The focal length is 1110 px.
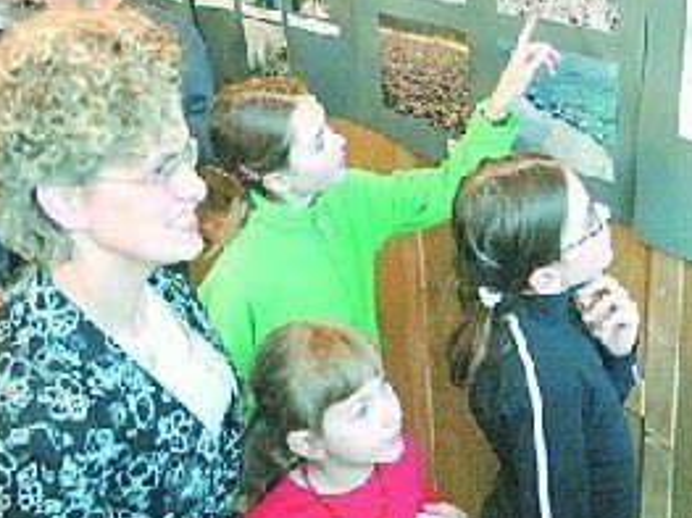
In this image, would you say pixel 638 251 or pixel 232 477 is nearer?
pixel 232 477

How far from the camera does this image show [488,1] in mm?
1991

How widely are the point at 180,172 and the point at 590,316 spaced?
0.70 metres

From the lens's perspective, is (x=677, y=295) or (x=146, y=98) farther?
(x=677, y=295)

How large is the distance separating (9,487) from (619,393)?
3.14 ft

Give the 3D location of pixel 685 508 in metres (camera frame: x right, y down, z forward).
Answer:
(0.62, 0.45, 1.96)

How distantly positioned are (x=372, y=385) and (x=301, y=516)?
0.77ft

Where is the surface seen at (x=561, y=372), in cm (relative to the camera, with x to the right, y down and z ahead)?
(31, 16, 159)

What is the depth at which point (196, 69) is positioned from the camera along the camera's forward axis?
113 inches

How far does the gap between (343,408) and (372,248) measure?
0.59m

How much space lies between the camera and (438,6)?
7.01 feet

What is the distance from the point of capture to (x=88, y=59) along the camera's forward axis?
4.29 ft

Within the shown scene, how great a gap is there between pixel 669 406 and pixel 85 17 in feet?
3.83

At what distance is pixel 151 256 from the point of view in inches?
52.9

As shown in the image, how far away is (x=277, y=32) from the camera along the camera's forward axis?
2.77m

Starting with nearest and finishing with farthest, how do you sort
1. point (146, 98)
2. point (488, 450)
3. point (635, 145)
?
point (146, 98) < point (635, 145) < point (488, 450)

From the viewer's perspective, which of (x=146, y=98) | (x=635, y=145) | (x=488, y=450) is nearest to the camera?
(x=146, y=98)

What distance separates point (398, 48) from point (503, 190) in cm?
79

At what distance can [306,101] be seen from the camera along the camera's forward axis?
198 cm

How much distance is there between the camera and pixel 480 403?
1652mm

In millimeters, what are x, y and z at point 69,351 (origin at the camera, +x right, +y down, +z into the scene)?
(-319, 108, 1296)

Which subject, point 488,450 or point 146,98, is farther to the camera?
point 488,450

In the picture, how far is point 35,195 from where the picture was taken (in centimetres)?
132
